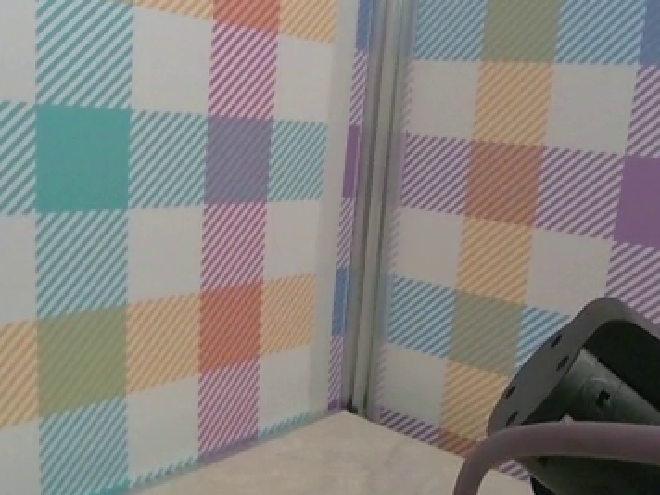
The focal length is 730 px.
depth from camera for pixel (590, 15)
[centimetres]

74.3 centimetres.

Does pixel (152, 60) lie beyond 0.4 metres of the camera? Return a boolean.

True

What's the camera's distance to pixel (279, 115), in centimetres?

79.0 centimetres.

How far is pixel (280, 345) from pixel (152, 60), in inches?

14.0 inches.

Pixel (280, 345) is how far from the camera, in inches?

33.4 inches.

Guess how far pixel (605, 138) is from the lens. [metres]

0.744 metres.

